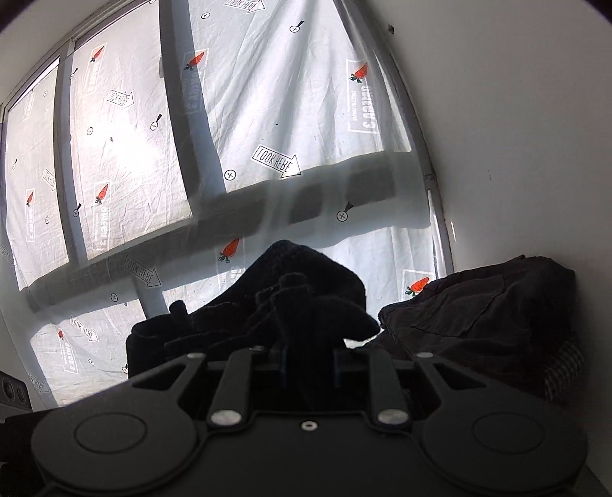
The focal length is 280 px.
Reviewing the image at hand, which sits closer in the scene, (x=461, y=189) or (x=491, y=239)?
(x=491, y=239)

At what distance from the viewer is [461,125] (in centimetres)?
43.5

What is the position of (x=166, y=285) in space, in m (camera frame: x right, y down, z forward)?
(-0.402, 0.058, 0.712)

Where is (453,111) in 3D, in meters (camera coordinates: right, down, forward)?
(0.270, -0.294, 0.439)

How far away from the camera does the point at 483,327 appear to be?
0.288 m

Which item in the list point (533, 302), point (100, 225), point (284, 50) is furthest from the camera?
point (100, 225)

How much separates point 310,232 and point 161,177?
0.439 meters

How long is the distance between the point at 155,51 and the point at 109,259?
0.675m

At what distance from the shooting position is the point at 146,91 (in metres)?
0.629

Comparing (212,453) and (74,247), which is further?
(74,247)

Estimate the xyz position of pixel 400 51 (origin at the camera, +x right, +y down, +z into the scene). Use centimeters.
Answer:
(21.2, -51.5, 52.0)

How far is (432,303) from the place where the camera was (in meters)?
0.417

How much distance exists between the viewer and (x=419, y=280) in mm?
687

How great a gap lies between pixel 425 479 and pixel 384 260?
26.57 inches

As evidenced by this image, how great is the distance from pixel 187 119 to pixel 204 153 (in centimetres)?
12.2

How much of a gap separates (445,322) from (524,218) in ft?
0.693

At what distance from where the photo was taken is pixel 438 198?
63.3cm

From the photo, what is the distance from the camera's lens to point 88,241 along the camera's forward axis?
0.704 metres

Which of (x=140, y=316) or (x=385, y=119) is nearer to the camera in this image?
(x=385, y=119)

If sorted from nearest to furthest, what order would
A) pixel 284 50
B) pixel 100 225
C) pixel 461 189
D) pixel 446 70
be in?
pixel 446 70 → pixel 461 189 → pixel 284 50 → pixel 100 225

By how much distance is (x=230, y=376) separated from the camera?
0.243ft

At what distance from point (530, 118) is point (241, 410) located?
429 mm

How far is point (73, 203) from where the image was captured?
2.259 ft
